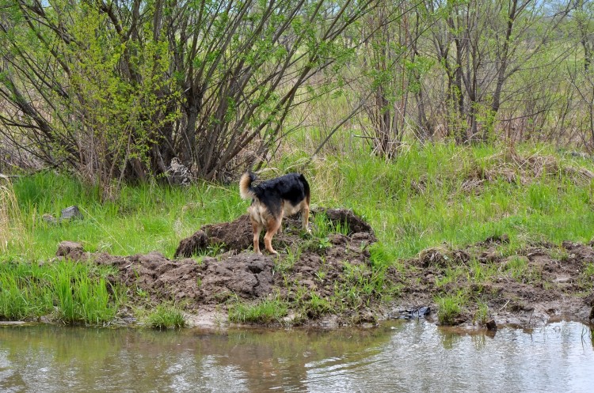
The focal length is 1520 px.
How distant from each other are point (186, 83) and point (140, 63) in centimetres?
123

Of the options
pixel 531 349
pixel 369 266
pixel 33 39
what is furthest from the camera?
pixel 33 39

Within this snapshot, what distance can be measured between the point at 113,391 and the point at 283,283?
4.88 m

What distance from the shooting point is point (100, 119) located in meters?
20.2

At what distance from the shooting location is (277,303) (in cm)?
1437

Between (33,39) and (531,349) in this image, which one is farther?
(33,39)

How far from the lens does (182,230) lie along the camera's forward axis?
61.8ft

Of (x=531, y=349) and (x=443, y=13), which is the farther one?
(x=443, y=13)

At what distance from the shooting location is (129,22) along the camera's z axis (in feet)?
71.6

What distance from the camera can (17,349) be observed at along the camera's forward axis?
1262 centimetres

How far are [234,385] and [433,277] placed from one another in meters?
5.76

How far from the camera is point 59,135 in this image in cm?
2261

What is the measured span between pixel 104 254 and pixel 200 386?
5.63m

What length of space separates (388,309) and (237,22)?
7551mm

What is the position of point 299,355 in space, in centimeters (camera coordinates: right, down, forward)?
(2, 127, 1216)

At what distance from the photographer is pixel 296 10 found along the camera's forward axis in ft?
69.7

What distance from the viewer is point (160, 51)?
20.7 metres

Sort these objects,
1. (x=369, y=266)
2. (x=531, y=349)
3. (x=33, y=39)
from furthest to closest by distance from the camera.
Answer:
(x=33, y=39), (x=369, y=266), (x=531, y=349)

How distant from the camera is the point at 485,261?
1664 cm

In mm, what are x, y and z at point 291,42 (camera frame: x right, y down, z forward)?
(-83, -2479, 24437)

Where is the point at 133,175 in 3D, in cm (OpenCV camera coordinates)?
(-250, -33, 2327)

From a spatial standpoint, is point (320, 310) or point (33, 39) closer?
point (320, 310)

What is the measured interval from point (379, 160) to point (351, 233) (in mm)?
6394
